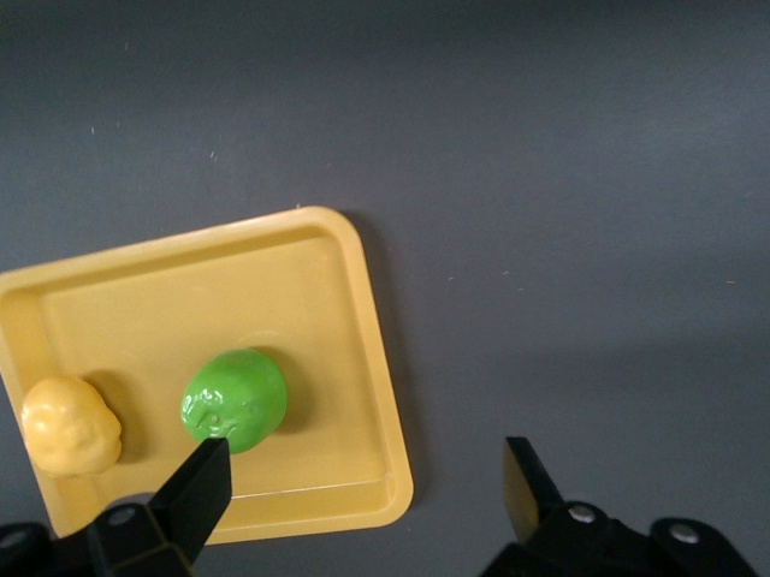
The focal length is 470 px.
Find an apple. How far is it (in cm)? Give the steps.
Pixel: (235, 399)
Edges: (197, 440), (274, 363)
Span in the image = sqrt((274 - 197)^2 + (440 - 363)^2) = 109 px
Real span: about 8.0 cm
Depth = focal length * real span / span in the image = 470 * 8.0 / 109 = 34.5 cm
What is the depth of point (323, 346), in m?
0.388
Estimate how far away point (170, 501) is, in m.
0.115
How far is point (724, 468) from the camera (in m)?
0.373
